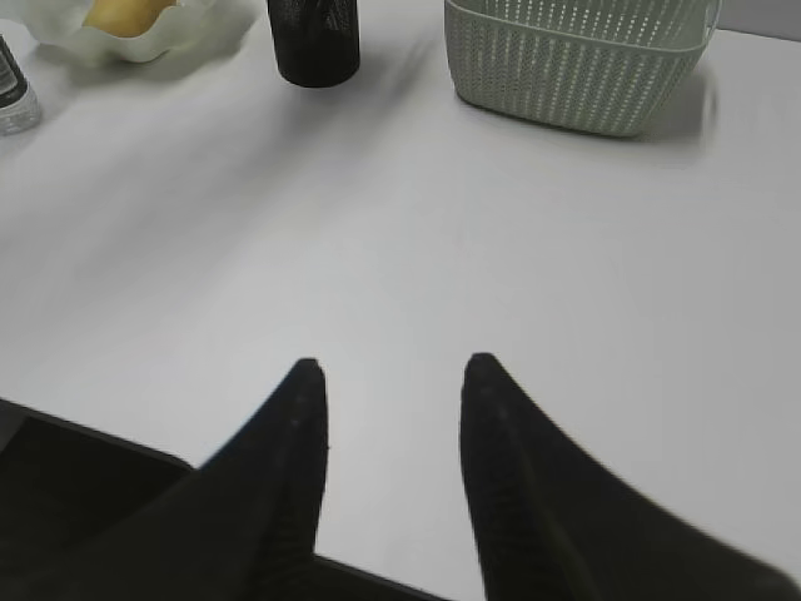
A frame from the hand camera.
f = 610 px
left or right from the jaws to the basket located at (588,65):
Right.
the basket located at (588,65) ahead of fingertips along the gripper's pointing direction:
37.2 cm.
